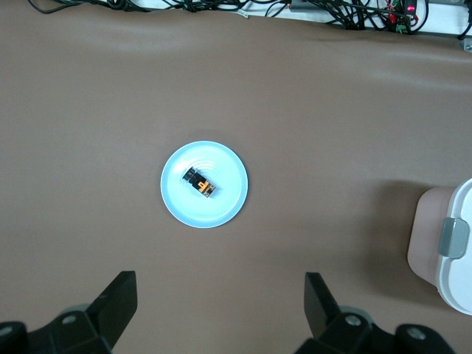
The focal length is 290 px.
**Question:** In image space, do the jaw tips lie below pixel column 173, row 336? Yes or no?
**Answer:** No.

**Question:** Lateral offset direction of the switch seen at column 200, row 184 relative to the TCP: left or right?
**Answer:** Left, I think.

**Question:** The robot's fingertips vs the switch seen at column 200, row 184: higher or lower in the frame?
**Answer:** The robot's fingertips are lower in the frame.

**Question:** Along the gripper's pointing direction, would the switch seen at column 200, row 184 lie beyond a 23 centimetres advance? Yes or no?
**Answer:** Yes.

